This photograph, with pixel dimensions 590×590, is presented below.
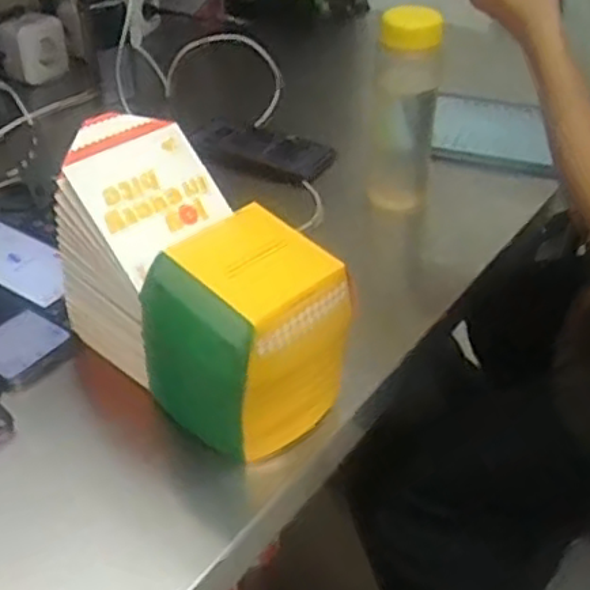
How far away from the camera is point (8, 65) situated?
106.9cm

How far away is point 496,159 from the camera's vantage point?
887mm

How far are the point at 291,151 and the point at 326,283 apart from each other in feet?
1.410

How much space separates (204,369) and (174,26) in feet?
2.773

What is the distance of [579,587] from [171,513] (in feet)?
3.862

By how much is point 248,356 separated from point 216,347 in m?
0.026

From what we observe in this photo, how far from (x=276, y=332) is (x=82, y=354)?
229mm

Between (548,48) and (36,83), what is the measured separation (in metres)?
0.680

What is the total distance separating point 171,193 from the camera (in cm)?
58.0

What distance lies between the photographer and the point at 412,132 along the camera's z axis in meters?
0.735

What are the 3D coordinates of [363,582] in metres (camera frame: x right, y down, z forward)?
(0.099, 0.414, 1.103)

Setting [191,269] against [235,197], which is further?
[235,197]

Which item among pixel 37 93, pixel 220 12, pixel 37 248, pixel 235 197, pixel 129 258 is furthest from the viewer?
pixel 220 12

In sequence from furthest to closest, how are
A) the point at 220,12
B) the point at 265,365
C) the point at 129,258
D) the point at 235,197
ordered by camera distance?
the point at 220,12, the point at 235,197, the point at 129,258, the point at 265,365

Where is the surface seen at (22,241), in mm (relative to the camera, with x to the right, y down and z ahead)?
(-268, -53, 753)

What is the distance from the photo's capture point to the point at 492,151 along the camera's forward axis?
2.952 feet

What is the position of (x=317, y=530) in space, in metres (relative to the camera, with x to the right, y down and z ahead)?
(0.032, 0.340, 1.105)

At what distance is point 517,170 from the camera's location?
0.865 meters

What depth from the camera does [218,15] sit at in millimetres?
1241

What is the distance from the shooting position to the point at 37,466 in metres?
0.554

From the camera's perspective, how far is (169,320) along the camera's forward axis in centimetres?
52.8

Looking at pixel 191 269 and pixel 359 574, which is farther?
pixel 359 574
